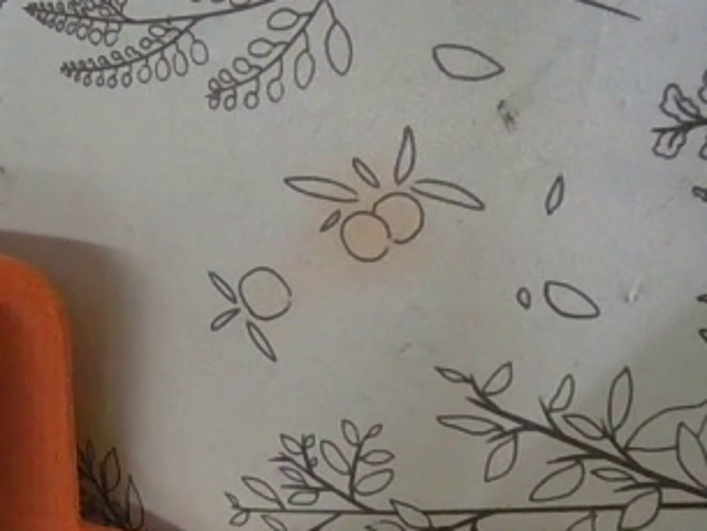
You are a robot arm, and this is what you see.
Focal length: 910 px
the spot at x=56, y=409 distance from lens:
9.0 cm
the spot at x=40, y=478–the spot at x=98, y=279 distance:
2.3 cm
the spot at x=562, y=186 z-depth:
8.2 cm
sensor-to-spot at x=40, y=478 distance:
9.1 cm
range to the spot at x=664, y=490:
8.3 cm
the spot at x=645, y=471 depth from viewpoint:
8.3 cm
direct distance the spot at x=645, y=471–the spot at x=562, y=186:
2.7 cm
